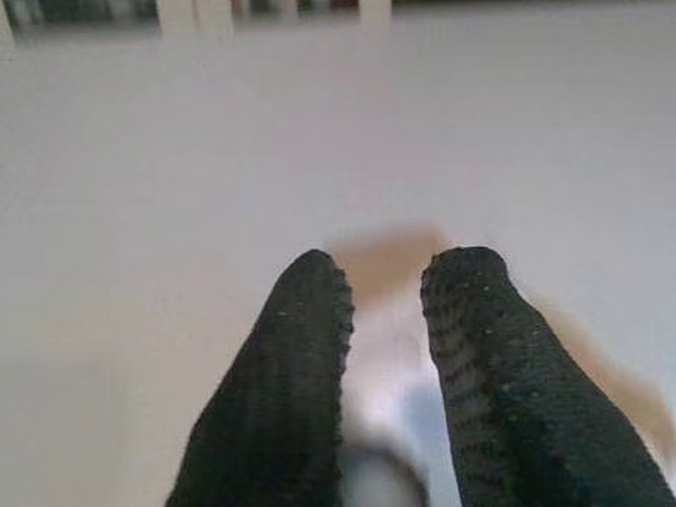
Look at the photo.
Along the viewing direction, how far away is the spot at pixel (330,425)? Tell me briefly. Estimated at 67 mm.
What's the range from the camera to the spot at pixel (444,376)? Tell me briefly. I'd estimate 88 mm.
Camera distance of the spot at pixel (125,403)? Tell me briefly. 206 mm.
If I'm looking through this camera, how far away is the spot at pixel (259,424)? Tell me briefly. Somewhere near 64 mm.
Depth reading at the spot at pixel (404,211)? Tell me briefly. Maybe 312 mm.
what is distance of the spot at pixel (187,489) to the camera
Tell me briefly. The depth is 61 mm.
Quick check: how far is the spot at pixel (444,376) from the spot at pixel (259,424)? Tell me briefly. 34 mm or so.
